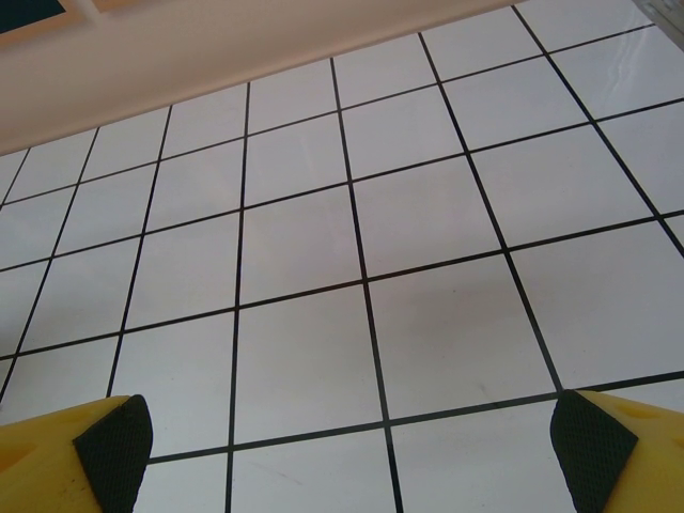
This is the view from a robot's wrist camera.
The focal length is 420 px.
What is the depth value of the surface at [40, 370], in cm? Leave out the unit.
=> 33.4
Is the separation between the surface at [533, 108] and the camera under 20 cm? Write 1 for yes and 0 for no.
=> 0
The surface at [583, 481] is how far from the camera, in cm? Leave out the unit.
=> 8.2
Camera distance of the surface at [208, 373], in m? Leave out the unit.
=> 0.295
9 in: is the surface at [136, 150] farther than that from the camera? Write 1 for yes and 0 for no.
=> 1
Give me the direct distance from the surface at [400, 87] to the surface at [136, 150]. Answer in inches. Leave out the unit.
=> 11.7
